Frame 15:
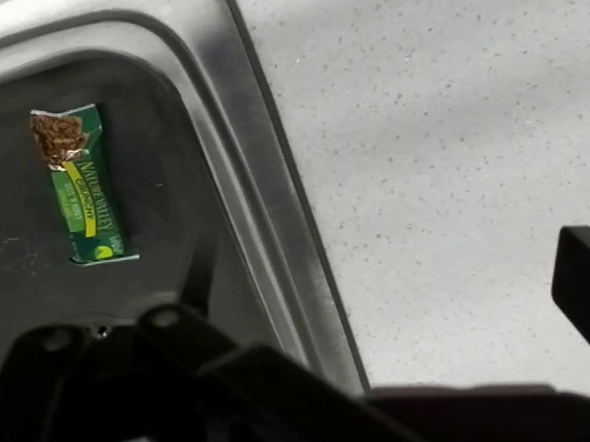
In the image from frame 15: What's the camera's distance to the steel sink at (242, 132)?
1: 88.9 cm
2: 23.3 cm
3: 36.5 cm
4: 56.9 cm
3

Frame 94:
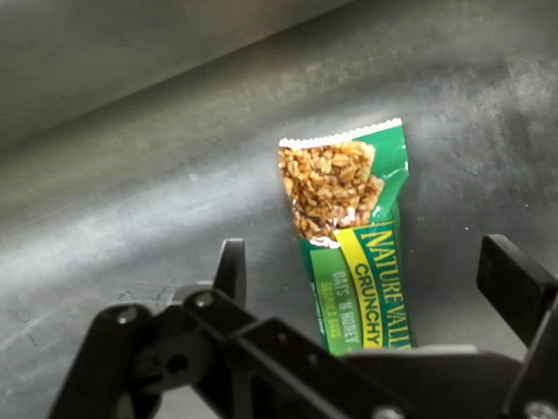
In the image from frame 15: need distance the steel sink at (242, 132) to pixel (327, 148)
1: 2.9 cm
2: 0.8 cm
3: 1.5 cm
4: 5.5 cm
4

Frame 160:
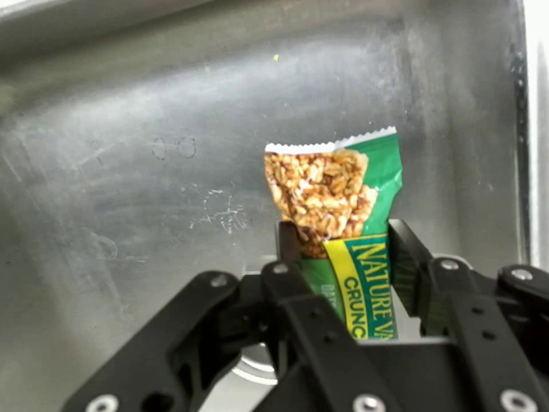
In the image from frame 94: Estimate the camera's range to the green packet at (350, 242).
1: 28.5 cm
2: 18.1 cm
2

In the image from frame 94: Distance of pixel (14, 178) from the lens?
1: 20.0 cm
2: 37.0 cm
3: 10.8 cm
1

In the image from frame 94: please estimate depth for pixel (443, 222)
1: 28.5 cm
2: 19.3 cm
2

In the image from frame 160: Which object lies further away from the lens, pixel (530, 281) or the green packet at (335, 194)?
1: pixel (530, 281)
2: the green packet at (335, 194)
2

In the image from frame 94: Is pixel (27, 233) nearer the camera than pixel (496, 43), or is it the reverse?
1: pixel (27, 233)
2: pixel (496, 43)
2

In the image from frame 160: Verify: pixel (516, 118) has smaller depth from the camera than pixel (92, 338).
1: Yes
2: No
1

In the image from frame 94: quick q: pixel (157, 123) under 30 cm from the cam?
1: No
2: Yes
2

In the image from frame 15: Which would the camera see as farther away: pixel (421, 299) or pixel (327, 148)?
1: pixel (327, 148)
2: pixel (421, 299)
2

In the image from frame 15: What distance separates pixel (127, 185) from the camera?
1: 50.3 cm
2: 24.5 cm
1

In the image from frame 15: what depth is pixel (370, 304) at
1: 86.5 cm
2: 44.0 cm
2

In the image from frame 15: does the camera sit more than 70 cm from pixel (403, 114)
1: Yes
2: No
2

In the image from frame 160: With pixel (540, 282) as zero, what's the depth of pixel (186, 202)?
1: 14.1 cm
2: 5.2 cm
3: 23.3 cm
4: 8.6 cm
3

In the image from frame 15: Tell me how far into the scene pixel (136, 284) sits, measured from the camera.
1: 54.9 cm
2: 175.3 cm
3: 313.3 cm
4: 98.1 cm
1

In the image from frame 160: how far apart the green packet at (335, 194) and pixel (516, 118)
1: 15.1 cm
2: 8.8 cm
2

